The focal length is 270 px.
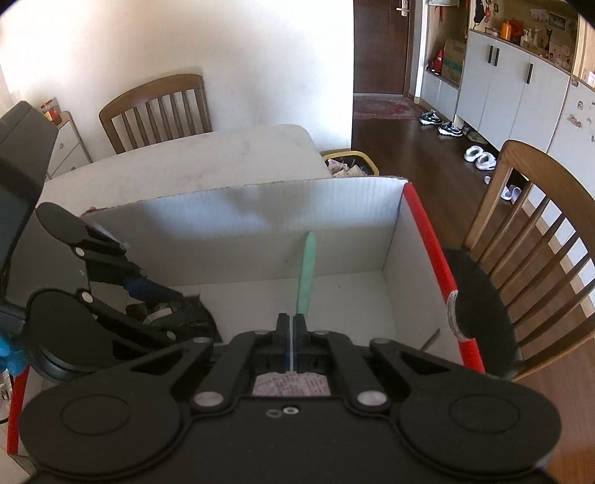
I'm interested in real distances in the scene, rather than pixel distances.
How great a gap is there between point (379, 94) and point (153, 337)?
2.838 meters

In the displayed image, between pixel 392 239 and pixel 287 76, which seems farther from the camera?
pixel 287 76

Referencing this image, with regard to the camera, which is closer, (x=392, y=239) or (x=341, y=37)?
(x=392, y=239)

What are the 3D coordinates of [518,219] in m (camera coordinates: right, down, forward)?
(1.342, -0.222, 1.233)

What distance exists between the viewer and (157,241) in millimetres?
206

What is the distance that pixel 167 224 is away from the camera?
194 millimetres

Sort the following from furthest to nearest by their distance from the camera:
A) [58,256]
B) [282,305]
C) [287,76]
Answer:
[287,76], [282,305], [58,256]

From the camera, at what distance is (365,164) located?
1142 mm

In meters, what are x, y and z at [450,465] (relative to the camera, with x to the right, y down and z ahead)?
(0.028, 0.037, 0.033)

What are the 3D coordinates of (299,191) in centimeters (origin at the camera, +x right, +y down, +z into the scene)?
(0.5, -4.3, 18.1)

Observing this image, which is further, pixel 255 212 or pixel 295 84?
pixel 295 84

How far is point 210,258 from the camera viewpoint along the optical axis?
0.735ft

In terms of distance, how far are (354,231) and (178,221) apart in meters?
0.134

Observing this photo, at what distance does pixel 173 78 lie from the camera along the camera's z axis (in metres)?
0.779

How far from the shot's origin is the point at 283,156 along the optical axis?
38.5 centimetres

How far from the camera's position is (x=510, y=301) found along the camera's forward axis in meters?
0.522

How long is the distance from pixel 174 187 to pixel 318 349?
1.129 ft

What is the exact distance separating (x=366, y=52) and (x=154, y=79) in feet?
6.565

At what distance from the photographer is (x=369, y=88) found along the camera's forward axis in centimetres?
221.8

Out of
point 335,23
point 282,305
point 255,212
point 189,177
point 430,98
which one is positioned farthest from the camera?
point 430,98

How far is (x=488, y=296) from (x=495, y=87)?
5.165ft

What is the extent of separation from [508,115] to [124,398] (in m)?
1.974

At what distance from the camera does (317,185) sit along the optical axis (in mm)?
178
